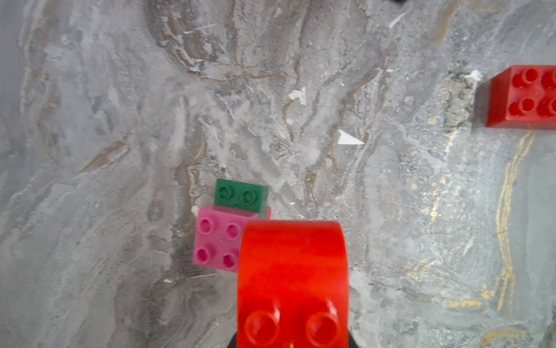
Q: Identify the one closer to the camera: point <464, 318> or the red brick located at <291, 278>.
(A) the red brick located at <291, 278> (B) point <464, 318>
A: (A) the red brick located at <291, 278>
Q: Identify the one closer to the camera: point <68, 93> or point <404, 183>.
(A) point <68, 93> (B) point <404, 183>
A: (B) point <404, 183>
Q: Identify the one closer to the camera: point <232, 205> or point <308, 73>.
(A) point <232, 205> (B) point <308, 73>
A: (A) point <232, 205>
